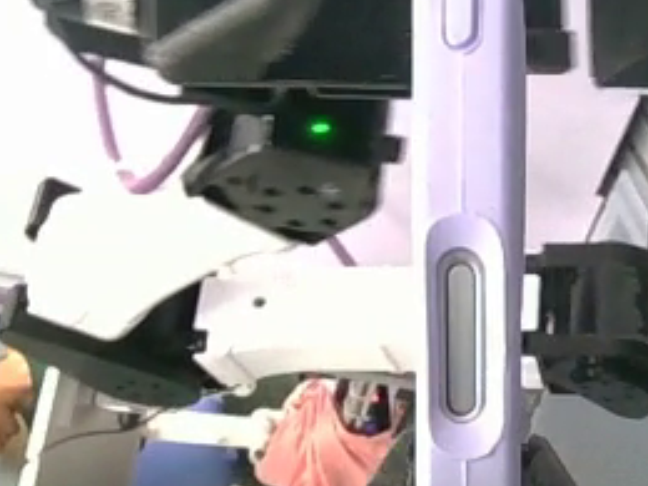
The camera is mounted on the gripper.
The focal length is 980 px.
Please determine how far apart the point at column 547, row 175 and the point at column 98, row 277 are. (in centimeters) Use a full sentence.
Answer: The distance separating the point at column 547, row 175 and the point at column 98, row 277 is roughly 45.2 centimeters.
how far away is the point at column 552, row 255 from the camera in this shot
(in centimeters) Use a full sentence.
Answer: The camera sees the point at column 552, row 255 at a depth of 51.7 centimeters.
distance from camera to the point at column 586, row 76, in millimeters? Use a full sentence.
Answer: The range from the camera to the point at column 586, row 76 is 780 millimeters.
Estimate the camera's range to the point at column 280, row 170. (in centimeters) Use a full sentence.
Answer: The point at column 280, row 170 is at a depth of 35.1 centimeters.
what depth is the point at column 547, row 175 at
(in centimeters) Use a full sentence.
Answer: The point at column 547, row 175 is at a depth of 82.3 centimeters.
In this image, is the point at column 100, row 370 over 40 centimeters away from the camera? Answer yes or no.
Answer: yes
